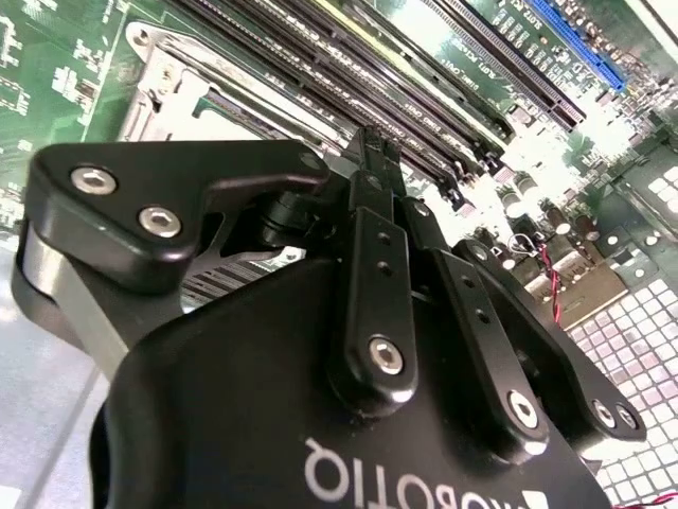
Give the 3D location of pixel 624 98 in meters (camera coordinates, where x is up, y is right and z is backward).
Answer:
(0.060, 0.111, -0.160)

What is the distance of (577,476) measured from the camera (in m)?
0.081

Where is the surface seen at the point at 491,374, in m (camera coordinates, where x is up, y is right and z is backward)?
(-0.023, 0.029, -0.078)

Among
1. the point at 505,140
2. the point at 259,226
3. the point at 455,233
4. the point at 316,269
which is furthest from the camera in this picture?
the point at 455,233

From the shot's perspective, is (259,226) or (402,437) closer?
(402,437)

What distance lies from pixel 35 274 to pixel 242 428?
0.054m

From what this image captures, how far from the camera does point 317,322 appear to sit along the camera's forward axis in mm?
79

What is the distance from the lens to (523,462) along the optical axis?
0.076m

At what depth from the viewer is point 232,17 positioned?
138 mm

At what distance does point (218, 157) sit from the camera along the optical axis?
0.100m

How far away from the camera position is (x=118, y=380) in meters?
0.058

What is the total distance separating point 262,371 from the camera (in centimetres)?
6.5

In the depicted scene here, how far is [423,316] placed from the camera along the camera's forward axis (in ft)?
0.321

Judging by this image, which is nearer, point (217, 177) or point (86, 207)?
point (86, 207)

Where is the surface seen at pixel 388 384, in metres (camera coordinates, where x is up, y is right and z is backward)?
(-0.021, 0.008, -0.066)

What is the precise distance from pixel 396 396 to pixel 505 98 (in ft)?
0.445

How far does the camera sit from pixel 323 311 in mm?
82

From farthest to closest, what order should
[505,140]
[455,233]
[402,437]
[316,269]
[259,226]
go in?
[455,233] > [505,140] > [259,226] > [316,269] > [402,437]

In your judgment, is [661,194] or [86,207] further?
[661,194]

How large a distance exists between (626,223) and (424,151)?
97mm

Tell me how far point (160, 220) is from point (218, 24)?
9.5 centimetres
